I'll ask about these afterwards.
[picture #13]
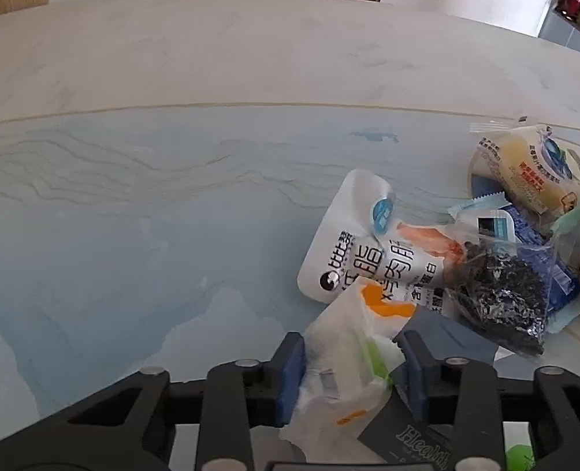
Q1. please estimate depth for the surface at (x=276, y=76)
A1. 36.4 centimetres.

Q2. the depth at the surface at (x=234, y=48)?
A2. 39.6 centimetres.

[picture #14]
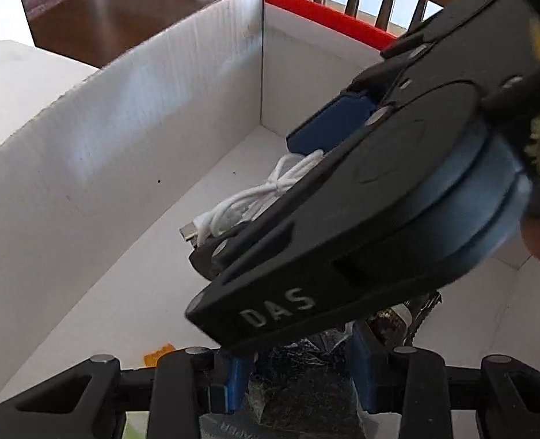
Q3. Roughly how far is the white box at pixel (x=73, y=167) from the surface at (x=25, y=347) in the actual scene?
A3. 9.7 centimetres.

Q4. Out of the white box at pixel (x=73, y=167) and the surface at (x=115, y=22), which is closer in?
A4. The white box at pixel (x=73, y=167).

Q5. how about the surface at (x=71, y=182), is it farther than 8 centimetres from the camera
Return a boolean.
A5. True

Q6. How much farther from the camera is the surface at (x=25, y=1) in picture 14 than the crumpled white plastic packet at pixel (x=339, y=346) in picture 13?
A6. 183.0 centimetres.

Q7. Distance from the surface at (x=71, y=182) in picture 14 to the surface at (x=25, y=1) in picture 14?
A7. 257.4 centimetres.

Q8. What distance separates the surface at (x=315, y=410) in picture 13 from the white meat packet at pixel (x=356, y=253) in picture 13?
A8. 9.5 centimetres.

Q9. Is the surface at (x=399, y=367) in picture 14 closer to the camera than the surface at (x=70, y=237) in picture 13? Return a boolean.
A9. True

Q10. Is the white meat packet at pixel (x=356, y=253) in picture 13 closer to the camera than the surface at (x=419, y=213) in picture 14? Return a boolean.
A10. False

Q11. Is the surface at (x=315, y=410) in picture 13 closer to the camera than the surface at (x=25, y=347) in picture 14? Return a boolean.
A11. True

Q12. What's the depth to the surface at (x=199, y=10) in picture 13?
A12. 46.5 centimetres.

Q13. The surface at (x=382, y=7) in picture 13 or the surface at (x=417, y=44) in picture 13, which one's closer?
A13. The surface at (x=417, y=44) in picture 13.

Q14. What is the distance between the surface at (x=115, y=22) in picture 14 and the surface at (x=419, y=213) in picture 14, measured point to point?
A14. 213.7 centimetres.

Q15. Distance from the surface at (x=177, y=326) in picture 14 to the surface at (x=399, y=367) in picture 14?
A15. 14.2 centimetres.

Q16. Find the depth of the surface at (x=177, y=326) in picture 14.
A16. 21.5 centimetres.

